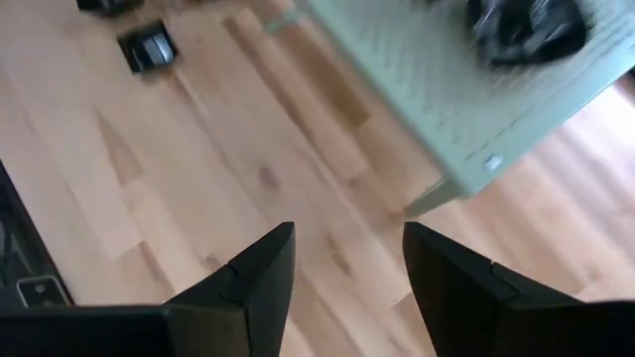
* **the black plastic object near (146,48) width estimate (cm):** 6.0
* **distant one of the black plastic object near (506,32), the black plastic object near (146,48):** black plastic object near (146,48)
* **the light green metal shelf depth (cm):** 24.3
